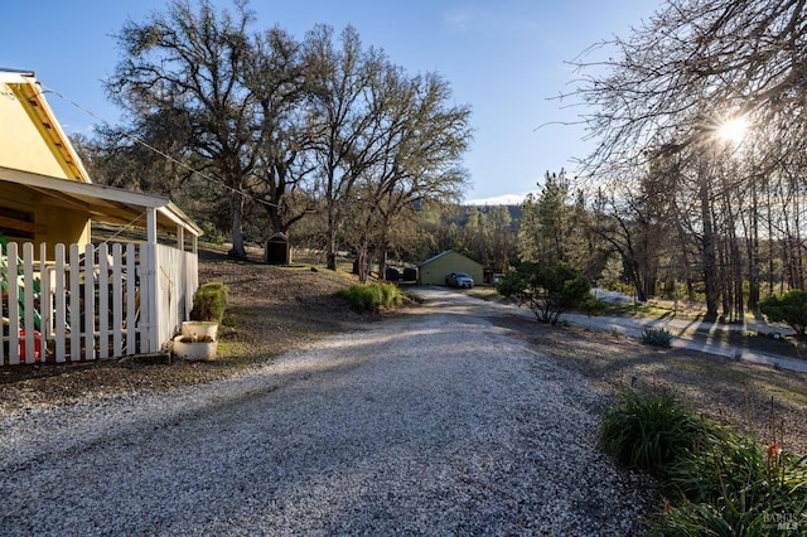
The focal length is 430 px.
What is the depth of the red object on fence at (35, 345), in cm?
555.1
